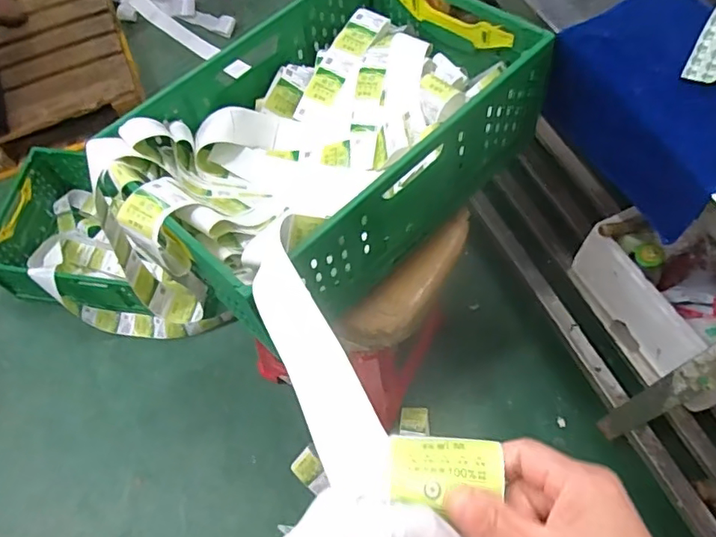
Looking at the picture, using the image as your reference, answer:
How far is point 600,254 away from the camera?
1.178 m

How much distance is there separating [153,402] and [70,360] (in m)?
0.325

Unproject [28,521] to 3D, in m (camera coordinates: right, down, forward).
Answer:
(-0.880, 0.677, 1.440)

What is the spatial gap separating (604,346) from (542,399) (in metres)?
0.201

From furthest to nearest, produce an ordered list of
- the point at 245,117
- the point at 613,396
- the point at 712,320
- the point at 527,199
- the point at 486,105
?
the point at 527,199 → the point at 613,396 → the point at 712,320 → the point at 245,117 → the point at 486,105

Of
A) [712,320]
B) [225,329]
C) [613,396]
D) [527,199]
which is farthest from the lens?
[225,329]

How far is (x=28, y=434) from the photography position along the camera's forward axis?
1585mm

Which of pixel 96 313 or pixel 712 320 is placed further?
pixel 96 313

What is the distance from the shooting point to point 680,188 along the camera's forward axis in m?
0.734

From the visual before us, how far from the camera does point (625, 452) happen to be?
1.259m

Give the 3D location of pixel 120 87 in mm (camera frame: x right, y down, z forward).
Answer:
(-854, -648, 1970)

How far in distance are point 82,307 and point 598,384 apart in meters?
1.417

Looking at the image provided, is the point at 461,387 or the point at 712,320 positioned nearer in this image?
the point at 712,320

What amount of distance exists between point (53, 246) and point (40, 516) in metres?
0.822

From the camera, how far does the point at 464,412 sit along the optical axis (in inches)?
57.67

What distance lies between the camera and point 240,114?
3.122 feet

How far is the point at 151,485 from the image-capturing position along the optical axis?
4.824 ft

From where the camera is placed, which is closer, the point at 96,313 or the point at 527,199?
the point at 527,199

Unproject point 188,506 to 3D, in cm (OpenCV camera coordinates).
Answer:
(-45.6, 64.2, 145.9)

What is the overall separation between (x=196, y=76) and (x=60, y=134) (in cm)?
136.2

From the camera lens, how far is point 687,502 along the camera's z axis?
1.080 m

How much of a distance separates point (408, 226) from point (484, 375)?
0.753 m

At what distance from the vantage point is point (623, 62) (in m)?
0.793
